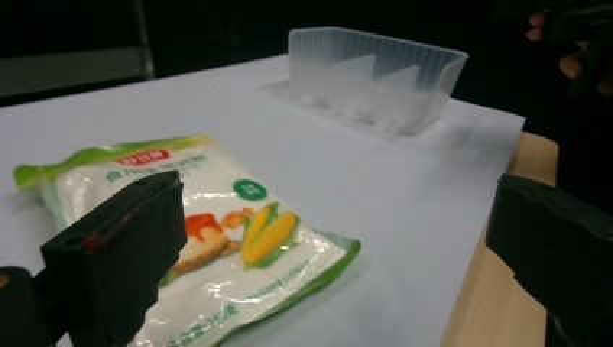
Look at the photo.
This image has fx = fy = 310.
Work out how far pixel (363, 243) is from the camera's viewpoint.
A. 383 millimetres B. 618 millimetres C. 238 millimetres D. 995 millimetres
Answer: C
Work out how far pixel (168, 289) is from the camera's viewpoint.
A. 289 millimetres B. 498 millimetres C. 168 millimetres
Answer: C
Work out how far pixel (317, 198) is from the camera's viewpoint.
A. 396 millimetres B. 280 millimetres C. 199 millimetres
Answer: B
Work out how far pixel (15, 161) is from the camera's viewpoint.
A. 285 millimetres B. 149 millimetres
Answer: A
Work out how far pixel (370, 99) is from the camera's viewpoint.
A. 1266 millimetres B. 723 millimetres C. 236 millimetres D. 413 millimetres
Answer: D
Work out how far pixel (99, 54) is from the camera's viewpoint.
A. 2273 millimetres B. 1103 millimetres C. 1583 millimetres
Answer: C
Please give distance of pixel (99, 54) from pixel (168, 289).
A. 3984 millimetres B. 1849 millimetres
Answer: B
